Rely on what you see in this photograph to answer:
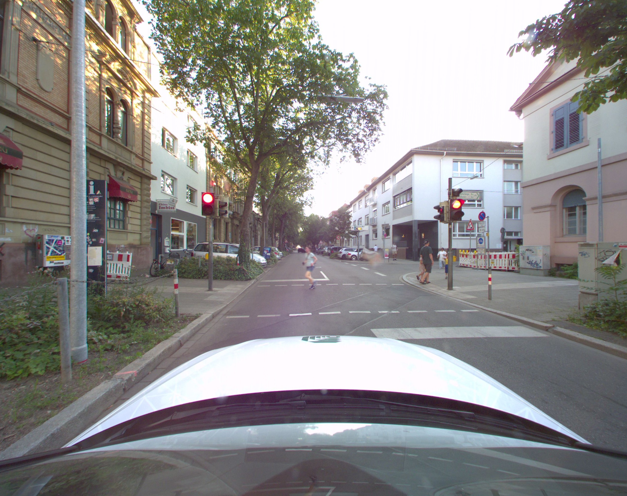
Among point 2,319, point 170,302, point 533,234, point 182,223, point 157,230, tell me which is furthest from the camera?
point 182,223

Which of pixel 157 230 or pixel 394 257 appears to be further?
pixel 394 257

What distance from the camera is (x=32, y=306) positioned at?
3420 millimetres

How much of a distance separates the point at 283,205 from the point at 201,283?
22.5 metres

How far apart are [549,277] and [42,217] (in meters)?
19.0

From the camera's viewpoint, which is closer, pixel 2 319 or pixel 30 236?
pixel 2 319

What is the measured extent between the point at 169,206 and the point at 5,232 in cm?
765

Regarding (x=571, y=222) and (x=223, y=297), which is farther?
(x=571, y=222)

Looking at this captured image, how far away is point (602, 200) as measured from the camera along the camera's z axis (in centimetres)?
896

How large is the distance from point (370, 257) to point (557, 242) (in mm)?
14128

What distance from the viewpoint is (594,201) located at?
30.3ft

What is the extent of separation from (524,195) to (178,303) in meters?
15.7

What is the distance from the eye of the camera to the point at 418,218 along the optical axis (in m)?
23.1

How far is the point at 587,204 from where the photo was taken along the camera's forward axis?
9.42 m

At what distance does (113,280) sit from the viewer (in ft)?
10.3

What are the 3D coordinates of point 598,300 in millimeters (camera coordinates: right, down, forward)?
(5032, 952, 4212)

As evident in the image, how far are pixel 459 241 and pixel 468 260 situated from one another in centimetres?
643

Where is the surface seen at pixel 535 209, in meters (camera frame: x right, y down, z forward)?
(10.65, -1.79, 11.47)

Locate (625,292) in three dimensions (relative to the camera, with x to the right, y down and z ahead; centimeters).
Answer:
(519, 76, 395)

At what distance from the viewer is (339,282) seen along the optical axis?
958 cm

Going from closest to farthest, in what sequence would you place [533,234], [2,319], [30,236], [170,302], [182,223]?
[2,319]
[170,302]
[30,236]
[533,234]
[182,223]

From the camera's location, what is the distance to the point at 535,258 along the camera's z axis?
1107 cm

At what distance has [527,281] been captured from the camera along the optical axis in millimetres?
9184
